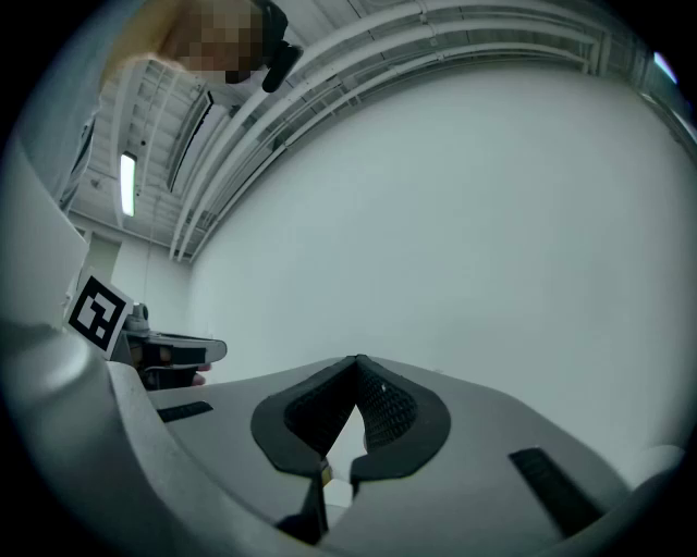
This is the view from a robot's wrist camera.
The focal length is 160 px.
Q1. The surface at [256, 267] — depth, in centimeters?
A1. 88.8 cm.

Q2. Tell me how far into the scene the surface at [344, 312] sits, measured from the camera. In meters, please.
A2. 0.507 m.

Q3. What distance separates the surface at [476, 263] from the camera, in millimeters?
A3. 351 mm.

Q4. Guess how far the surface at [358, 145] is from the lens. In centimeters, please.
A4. 72.1 cm.

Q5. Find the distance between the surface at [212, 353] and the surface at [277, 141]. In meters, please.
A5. 1.751 m.

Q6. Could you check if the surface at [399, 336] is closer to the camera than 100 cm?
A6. Yep.

